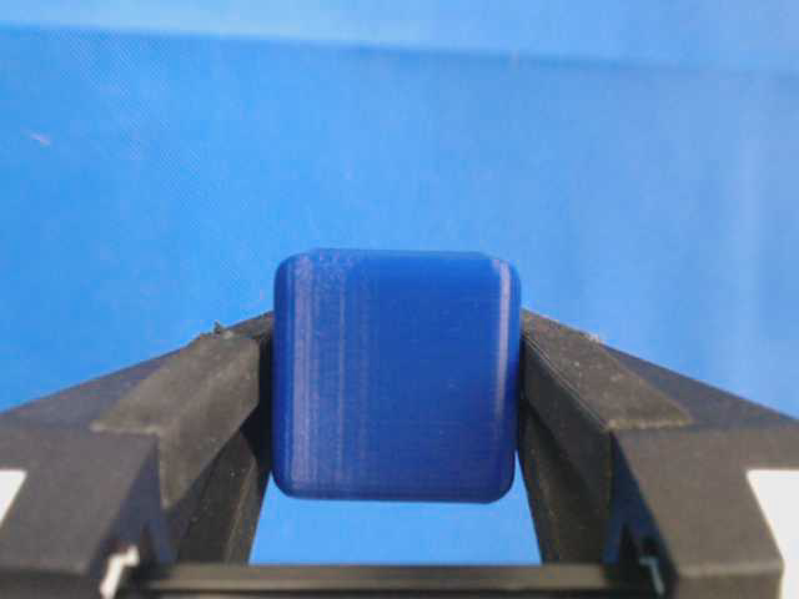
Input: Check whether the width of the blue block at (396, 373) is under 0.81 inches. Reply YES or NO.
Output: NO
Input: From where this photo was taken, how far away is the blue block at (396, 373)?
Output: Approx. 126 millimeters
